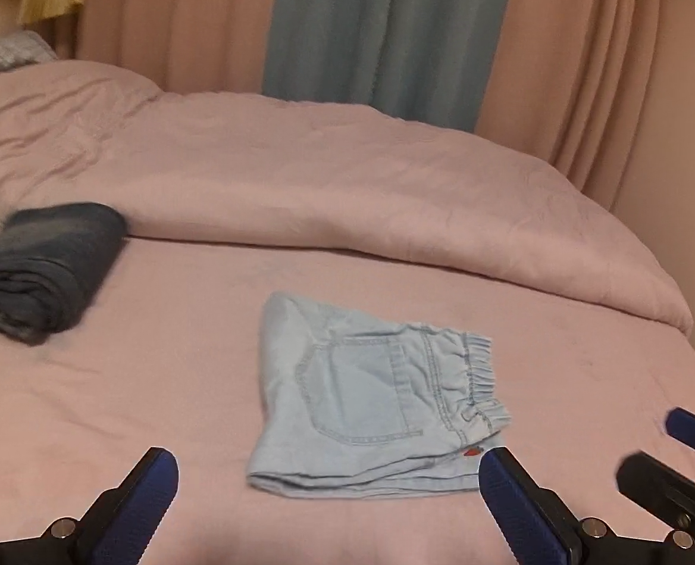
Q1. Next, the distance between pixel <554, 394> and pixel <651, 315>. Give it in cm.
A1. Estimated: 41.8 cm.

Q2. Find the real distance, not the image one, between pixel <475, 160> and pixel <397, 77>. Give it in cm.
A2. About 43.7 cm.

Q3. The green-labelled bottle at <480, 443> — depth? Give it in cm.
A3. This photo doesn't show any green-labelled bottle.

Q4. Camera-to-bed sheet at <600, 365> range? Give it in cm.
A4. The depth is 44.5 cm.

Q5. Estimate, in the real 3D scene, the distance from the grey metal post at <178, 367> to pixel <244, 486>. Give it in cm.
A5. There isn't a grey metal post in this view.

